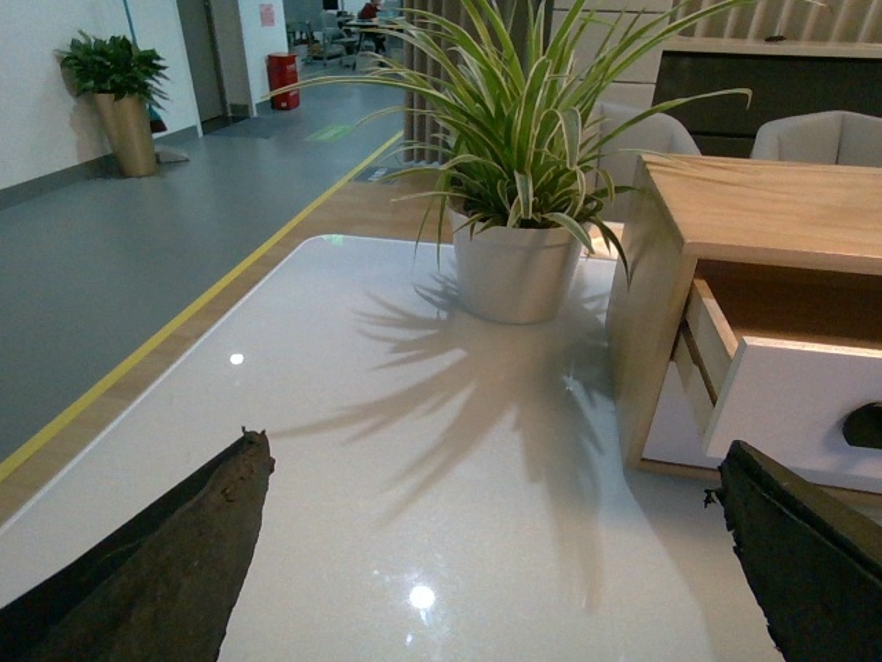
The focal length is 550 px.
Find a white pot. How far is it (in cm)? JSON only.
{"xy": [513, 269], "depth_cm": 61.9}
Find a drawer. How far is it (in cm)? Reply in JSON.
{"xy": [779, 345], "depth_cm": 26.9}
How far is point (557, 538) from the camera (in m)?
0.410
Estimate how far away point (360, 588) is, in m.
0.371
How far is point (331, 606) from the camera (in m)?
0.359
